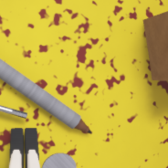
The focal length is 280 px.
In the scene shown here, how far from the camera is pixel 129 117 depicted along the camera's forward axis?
0.665 feet

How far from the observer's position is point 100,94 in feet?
0.640

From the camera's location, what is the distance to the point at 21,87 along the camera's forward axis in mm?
168

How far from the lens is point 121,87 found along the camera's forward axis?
0.655 ft
